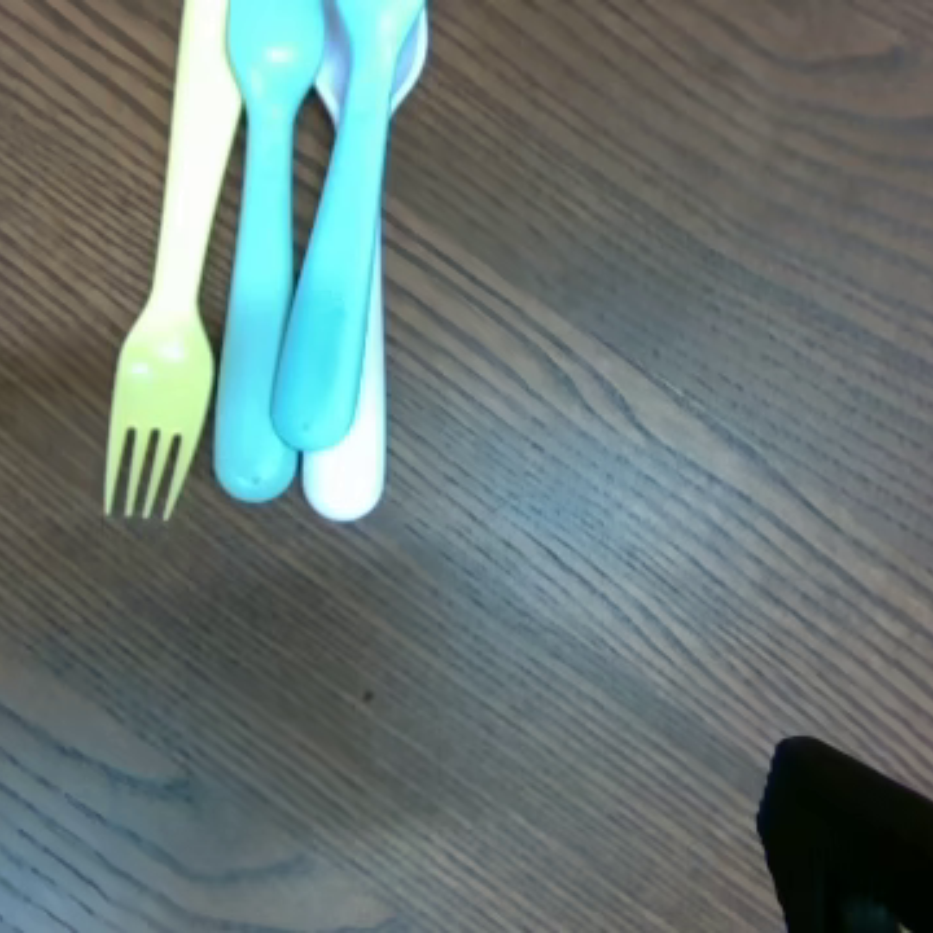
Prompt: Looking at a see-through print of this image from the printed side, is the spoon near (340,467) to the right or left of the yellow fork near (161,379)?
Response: right

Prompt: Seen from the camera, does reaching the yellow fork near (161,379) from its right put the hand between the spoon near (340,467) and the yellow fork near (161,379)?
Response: yes

